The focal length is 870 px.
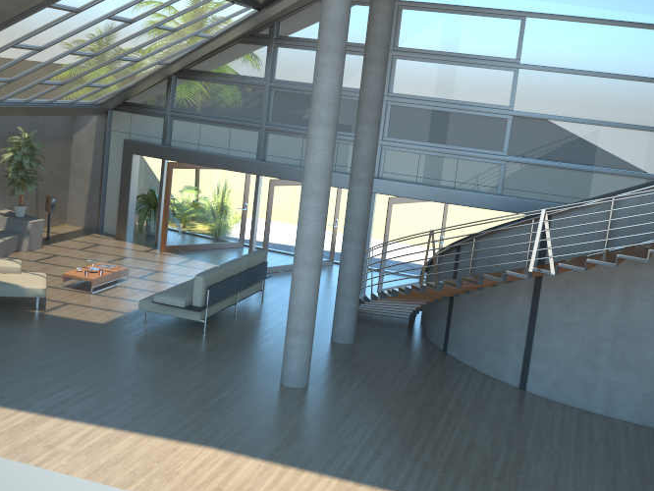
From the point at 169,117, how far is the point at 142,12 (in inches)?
210

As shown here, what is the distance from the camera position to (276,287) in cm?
1700

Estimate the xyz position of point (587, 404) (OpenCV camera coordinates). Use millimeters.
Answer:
(3557, 2158, 11961)

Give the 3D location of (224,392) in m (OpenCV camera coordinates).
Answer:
(-1.30, 1.86, 11.18)

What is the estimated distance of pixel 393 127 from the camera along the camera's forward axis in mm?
17150

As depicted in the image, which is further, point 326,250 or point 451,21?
point 326,250

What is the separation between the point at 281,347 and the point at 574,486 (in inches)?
202

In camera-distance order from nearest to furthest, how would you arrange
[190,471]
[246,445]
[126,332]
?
1. [190,471]
2. [246,445]
3. [126,332]

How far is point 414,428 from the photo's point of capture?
10.7m

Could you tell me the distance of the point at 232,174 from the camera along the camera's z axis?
65.1ft

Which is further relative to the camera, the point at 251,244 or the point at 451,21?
the point at 251,244

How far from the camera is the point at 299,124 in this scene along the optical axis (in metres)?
17.8

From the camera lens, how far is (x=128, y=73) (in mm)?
17341

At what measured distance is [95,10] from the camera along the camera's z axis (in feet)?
42.2

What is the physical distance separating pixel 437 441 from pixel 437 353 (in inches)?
141

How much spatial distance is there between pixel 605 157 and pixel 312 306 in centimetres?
773

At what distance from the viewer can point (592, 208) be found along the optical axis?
11.7 m

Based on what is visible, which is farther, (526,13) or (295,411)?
(526,13)

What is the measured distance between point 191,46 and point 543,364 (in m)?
9.29

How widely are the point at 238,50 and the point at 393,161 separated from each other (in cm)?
410

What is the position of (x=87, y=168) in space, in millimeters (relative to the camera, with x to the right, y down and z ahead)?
(-5590, -1806, 20357)

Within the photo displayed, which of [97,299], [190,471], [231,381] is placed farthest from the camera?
[97,299]

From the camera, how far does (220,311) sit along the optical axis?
1416 centimetres
